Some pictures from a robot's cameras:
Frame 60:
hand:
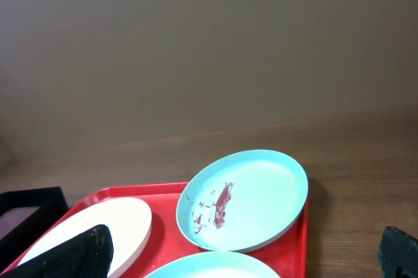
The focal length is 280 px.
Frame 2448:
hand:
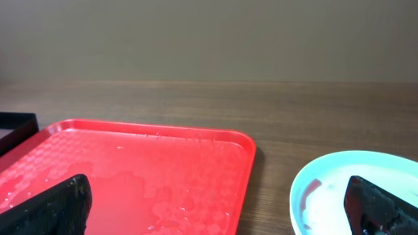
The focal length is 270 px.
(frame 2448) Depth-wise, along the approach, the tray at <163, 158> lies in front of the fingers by 25 centimeters.
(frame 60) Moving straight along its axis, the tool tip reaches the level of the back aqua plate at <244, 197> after 25 centimeters.
